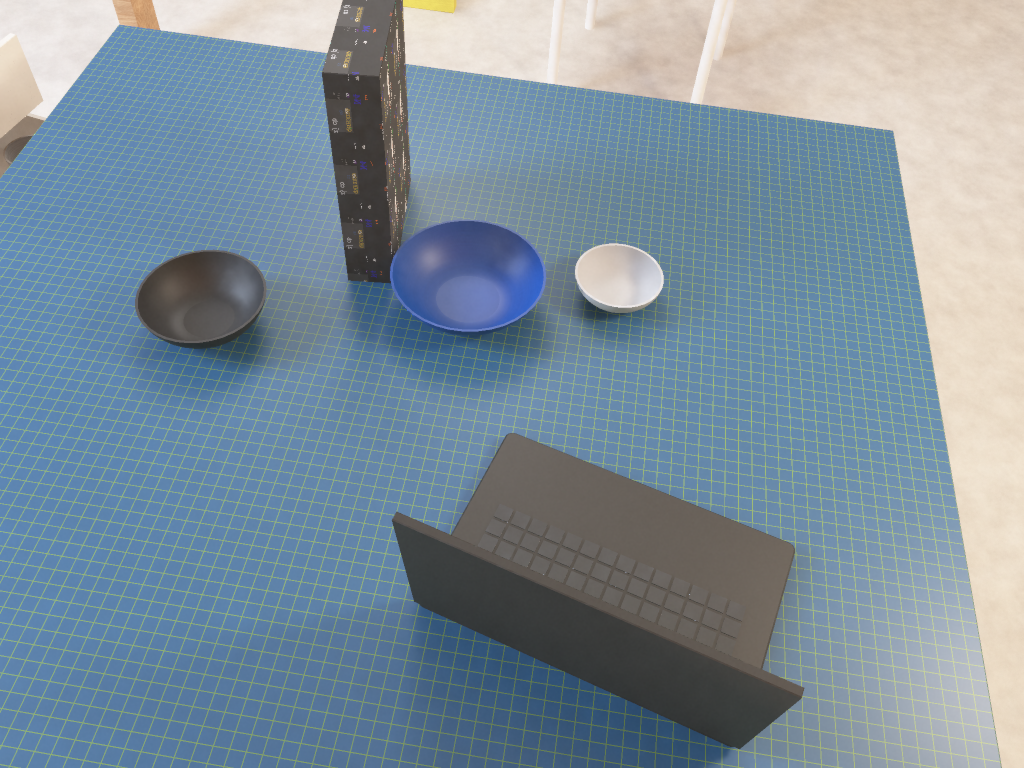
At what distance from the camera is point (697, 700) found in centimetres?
74.1

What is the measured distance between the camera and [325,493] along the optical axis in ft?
3.115

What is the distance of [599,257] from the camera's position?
1.156 metres

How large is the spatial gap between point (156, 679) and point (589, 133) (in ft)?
3.052

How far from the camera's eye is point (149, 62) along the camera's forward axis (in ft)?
4.566

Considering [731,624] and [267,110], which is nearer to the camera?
[731,624]

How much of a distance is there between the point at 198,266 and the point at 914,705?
0.907m

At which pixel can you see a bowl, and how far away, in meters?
(201, 298), 1.099 meters

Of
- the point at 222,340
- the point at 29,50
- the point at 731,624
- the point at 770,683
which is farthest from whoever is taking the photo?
the point at 29,50

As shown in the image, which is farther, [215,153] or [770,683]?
[215,153]

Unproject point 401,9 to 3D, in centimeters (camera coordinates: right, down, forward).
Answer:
(-12.6, -42.8, 104.0)

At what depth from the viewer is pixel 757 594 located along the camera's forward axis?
35.14 inches

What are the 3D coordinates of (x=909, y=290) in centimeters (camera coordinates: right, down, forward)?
(51.5, -12.1, 117.8)

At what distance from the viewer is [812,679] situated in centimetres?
85.5

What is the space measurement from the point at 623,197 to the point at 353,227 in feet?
1.309

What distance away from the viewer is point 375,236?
3.523 ft

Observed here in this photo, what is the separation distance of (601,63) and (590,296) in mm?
1671

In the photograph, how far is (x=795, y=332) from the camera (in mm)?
1123
